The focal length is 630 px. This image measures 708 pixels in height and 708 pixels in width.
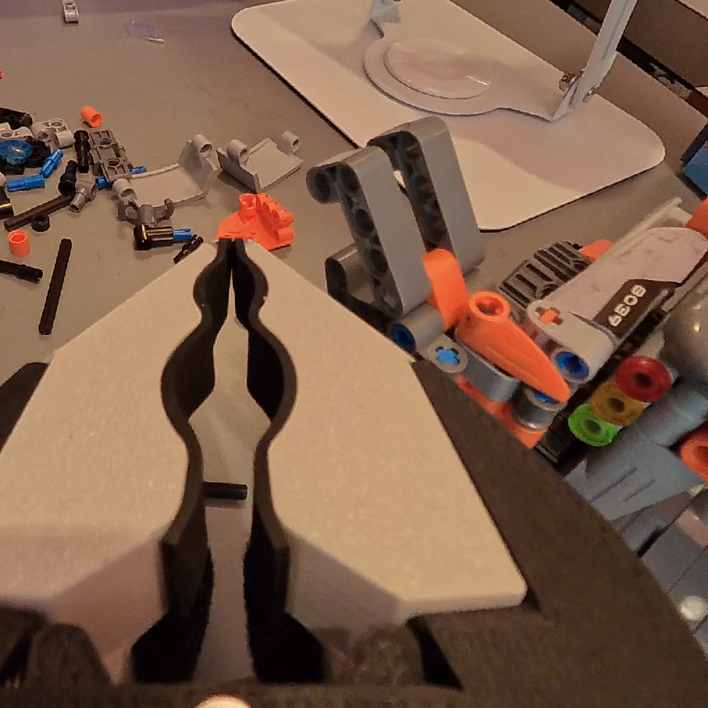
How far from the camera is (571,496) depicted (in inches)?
3.26

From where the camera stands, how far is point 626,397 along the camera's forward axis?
125mm

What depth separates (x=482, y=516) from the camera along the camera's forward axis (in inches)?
3.09

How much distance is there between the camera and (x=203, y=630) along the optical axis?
17.3 cm

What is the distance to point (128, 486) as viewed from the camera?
7.3 cm

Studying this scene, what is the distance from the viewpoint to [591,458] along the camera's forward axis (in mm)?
144

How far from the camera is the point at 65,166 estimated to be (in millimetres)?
264

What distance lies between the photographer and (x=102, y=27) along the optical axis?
0.340 metres

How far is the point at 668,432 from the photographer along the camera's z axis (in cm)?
12.7
